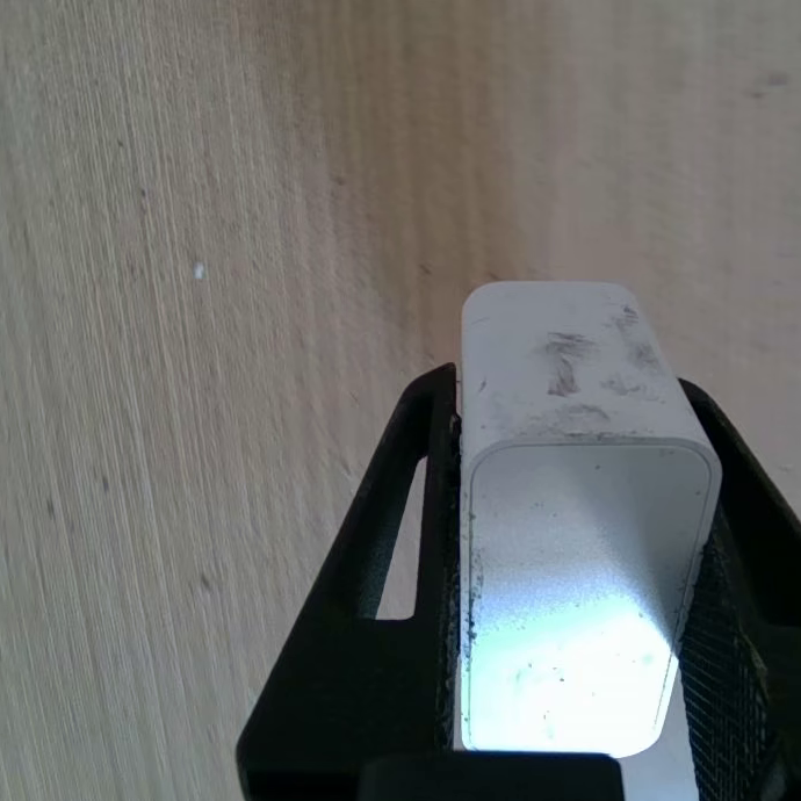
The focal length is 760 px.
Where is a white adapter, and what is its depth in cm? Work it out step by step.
Position in the image: (577, 463)
Endpoints: (461, 519), (713, 521)
Apparent size = √((713 − 461)² + (521 − 519)²) = 252 px
Real size ≈ 3.1 cm
Depth = focal length × real size / apparent size = 760 × 3.1 / 252 = 9.3 cm
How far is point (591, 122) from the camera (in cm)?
16.0
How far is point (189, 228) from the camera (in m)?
0.159
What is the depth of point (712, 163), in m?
0.164
